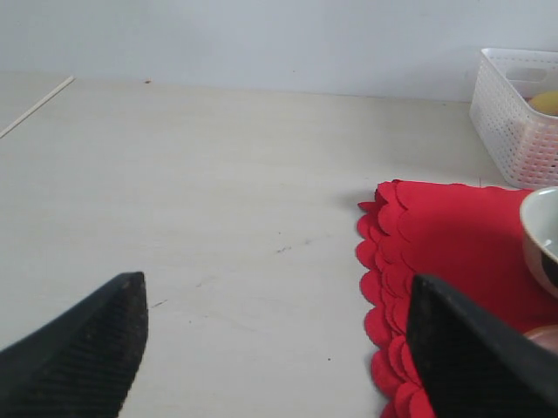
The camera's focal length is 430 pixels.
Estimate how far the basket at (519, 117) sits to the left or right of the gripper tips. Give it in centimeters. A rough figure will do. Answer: 23 to the right
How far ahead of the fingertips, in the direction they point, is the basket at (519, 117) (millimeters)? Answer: 314
